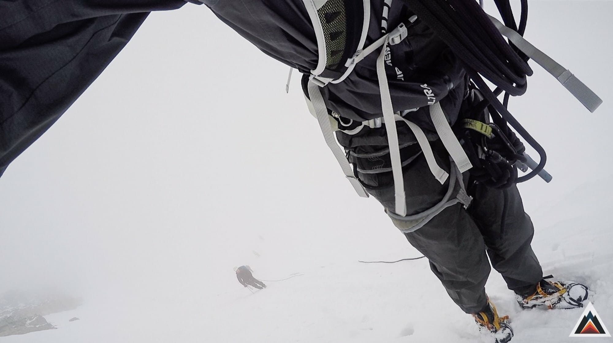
Weighing the mountaineering boot near <554, 295> against the black softshell pant near <467, 233> for camera distance, the nearer is the black softshell pant.
From the image, the width of the black softshell pant near <467, 233> is estimated at 41 centimeters.
The mountaineering boot near <554, 295> measures 11 centimeters across.
